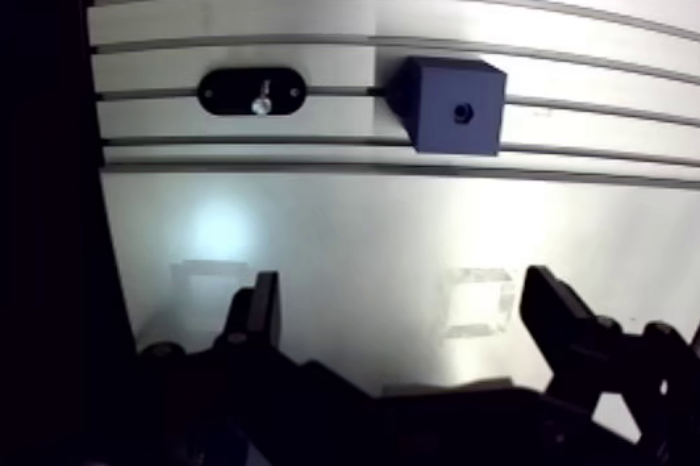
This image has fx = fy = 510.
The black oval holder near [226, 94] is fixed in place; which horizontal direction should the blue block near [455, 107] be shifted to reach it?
Left.
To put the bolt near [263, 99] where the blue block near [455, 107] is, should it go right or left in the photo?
Right.
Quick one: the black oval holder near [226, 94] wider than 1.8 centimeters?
Yes.
